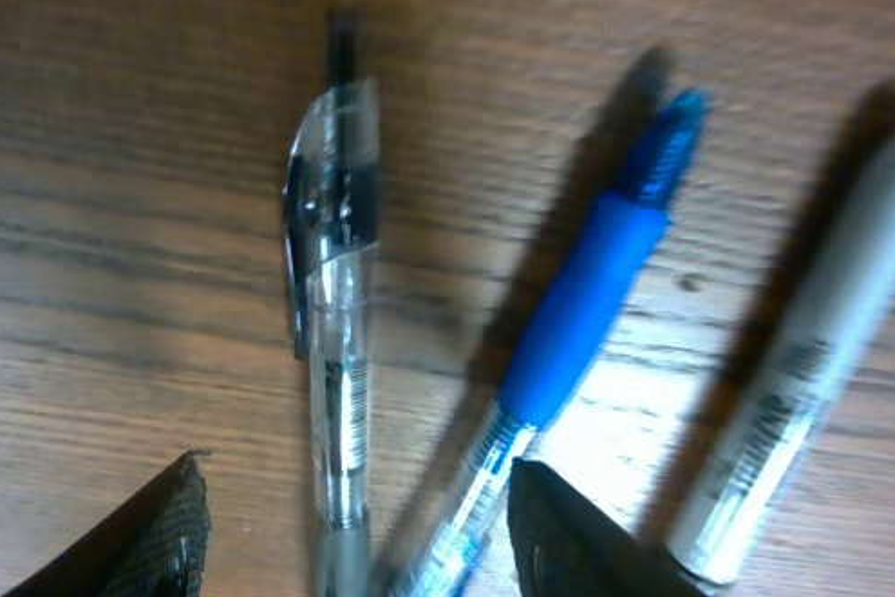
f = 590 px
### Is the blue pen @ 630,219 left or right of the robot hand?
right

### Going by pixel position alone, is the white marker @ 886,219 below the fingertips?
no

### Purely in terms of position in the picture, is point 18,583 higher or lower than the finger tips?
lower

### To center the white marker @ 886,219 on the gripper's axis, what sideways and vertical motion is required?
8.1 cm to the right; 4.1 cm up

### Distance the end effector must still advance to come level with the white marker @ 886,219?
~1.4 cm

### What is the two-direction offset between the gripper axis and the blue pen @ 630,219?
4.0 cm to the right; 4.2 cm up

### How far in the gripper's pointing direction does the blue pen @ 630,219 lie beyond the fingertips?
~1.1 cm

